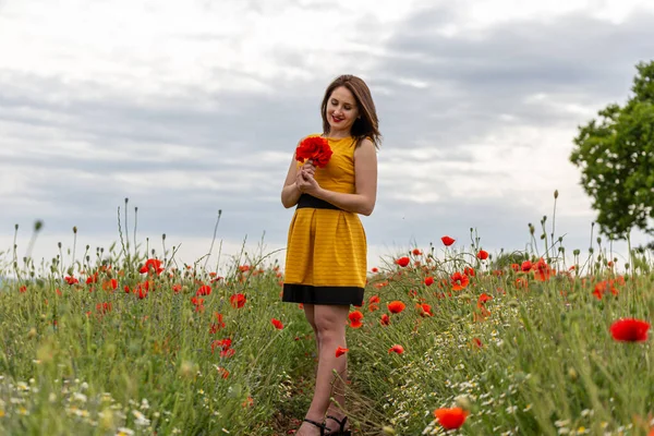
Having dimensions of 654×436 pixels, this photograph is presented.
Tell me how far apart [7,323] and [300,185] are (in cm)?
213

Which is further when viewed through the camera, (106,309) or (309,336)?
(309,336)

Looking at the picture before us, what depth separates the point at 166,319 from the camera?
4.65m

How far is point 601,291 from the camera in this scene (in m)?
4.10

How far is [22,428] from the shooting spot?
288cm

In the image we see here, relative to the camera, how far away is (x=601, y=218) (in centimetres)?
2752

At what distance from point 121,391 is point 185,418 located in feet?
2.07

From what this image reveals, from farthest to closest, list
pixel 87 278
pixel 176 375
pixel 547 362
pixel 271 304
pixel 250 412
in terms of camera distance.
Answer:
pixel 271 304
pixel 87 278
pixel 250 412
pixel 176 375
pixel 547 362

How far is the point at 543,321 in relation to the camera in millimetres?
3779

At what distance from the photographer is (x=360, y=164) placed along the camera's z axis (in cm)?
504

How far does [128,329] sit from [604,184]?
26.6 m

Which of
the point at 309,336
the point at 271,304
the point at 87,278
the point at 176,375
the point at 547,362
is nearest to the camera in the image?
the point at 547,362

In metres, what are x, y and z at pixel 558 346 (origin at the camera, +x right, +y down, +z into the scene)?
(1.12, 0.62, 3.42)

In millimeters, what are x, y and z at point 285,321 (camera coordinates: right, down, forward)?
(-451, 1108, 7617)

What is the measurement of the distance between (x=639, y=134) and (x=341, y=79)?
24032mm

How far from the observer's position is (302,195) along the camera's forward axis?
516 cm

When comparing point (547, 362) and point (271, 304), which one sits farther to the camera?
point (271, 304)

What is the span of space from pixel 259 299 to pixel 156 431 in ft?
11.5

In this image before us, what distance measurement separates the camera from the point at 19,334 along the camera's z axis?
4.58 metres

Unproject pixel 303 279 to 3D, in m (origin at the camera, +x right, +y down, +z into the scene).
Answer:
(-0.17, 0.44, 5.04)

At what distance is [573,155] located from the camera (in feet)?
94.0

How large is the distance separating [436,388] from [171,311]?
198cm

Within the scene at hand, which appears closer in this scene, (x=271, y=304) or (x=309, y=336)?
(x=271, y=304)
